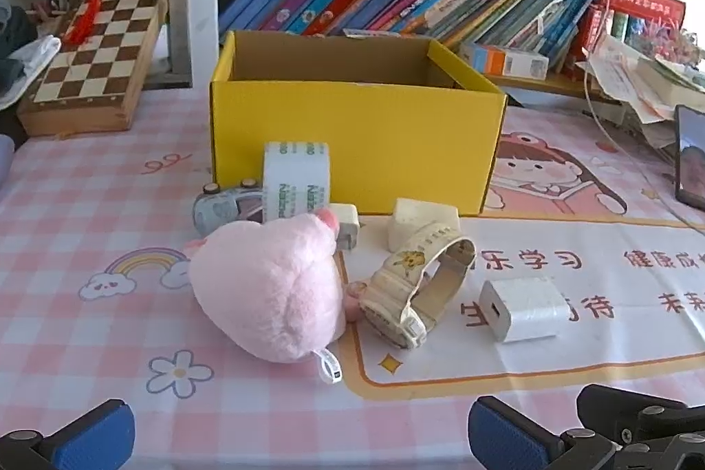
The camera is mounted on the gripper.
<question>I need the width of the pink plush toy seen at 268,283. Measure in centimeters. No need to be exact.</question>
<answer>Approximately 8 centimeters.</answer>
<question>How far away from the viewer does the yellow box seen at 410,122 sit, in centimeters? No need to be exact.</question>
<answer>Close to 39 centimeters.</answer>
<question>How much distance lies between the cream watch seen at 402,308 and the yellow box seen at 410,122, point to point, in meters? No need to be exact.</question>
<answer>That's roughly 0.18 meters.</answer>
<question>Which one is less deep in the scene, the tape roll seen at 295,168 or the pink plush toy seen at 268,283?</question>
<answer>I'd say the pink plush toy.</answer>
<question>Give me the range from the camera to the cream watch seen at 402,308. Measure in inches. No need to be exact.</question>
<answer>It's 11 inches away.</answer>
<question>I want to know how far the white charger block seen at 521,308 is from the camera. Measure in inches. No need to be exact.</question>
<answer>Its depth is about 12 inches.</answer>
